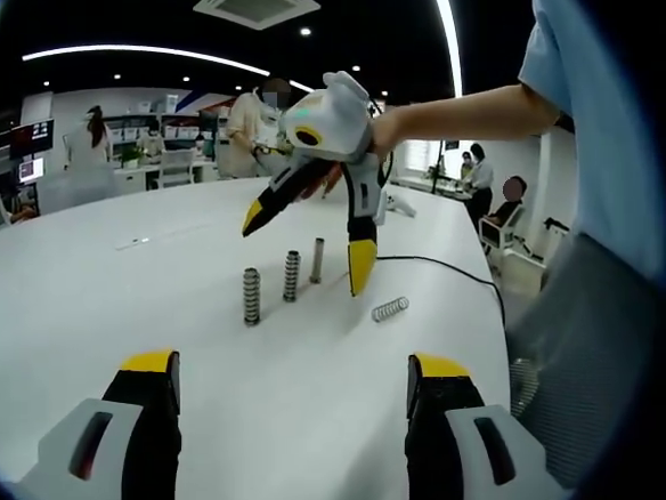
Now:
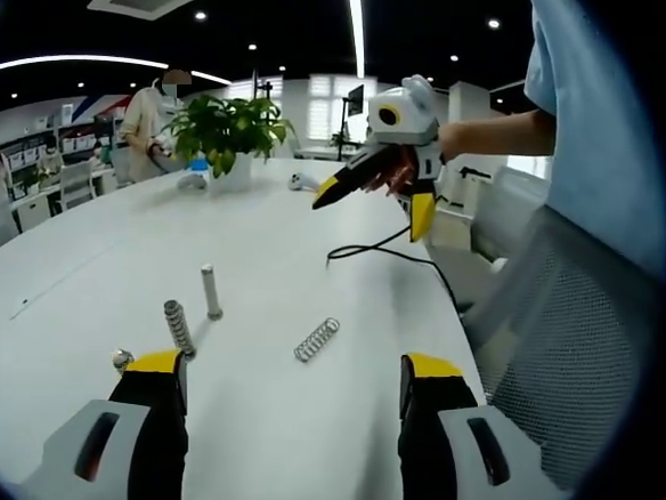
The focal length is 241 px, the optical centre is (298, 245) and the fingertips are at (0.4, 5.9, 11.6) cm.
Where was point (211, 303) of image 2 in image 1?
[315, 269]
